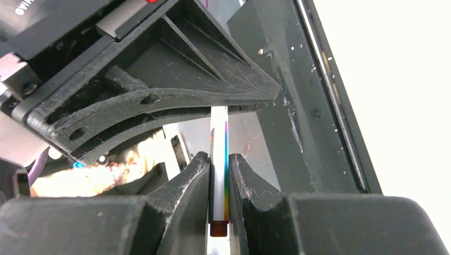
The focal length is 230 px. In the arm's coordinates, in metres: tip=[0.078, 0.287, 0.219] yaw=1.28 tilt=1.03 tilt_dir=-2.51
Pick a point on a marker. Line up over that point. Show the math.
Marker: pixel (218, 199)
Going straight down, the gripper lands at: (363, 108)
Offset right in the picture ≈ 0.031 m, after correcting for the viewing angle (in raw pixels, the point is left of the landing spot)
Offset up in the picture ≈ -0.006 m
Picture right, in the arm's axes = (cos(yaw), sin(yaw)) = (cos(1.28), sin(1.28)) = (0.287, 0.958)
Picture up, in the arm's axes = (-sin(yaw), cos(yaw)) = (-0.958, 0.287)
Move = offset right * picture right + offset up * picture up = 0.031 * (0.287, 0.958) + (-0.006) * (-0.958, 0.287) = (0.015, 0.028) m
Goal = tip + move = (0.078, 0.287) + (0.015, 0.028) = (0.093, 0.315) m
Distance to move = sqrt(0.015^2 + 0.028^2) = 0.032 m
Lined up before moving (within 0.02 m)? 0.032 >= 0.02, so no
